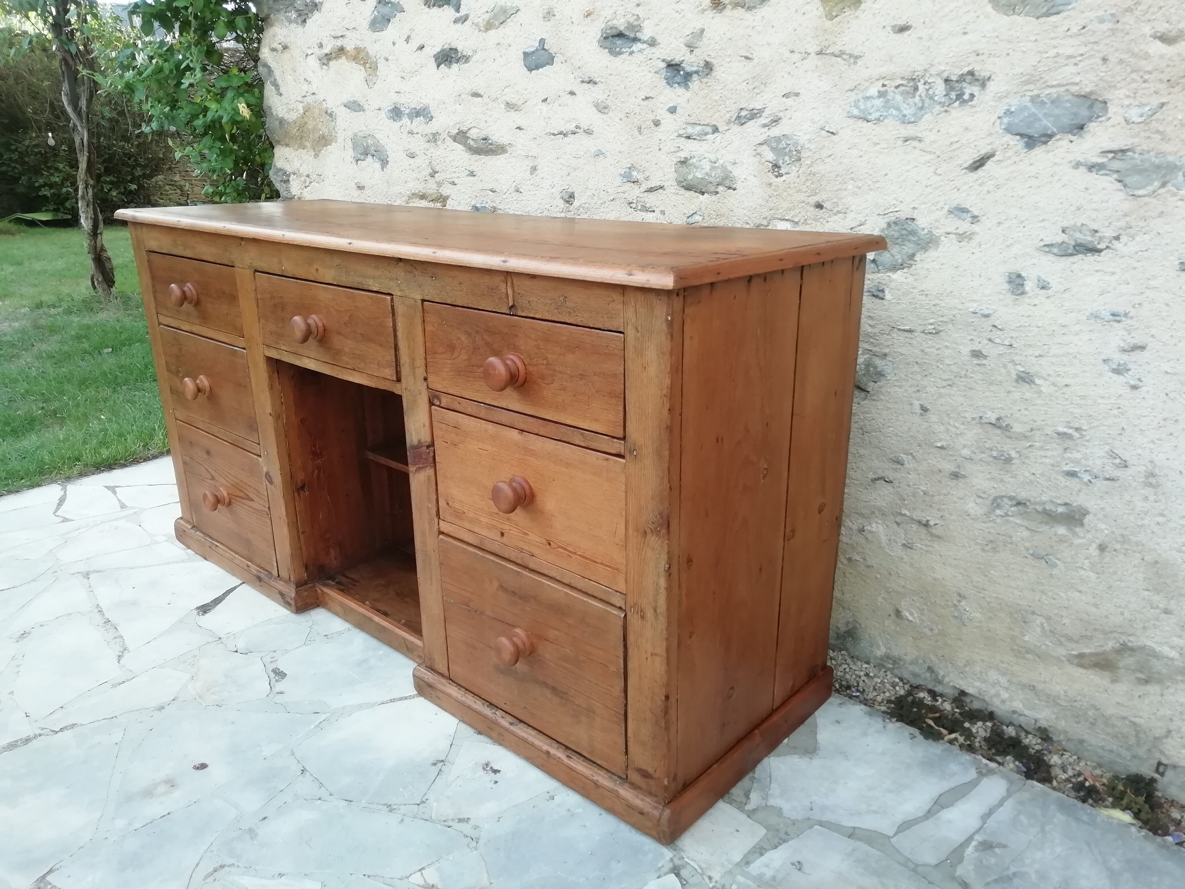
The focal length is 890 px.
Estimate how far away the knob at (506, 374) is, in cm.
128.9
